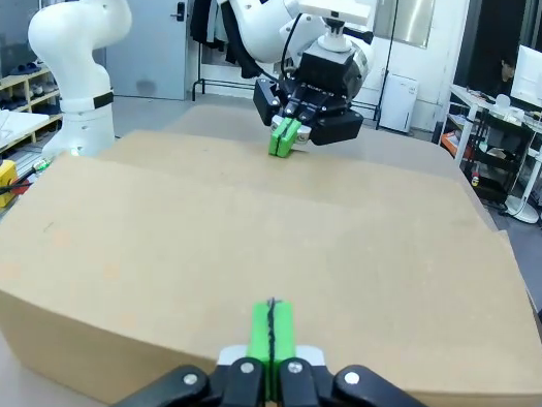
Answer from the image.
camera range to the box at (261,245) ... 22.1 centimetres
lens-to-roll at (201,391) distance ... can't see any roll
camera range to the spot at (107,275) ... 18.6 centimetres
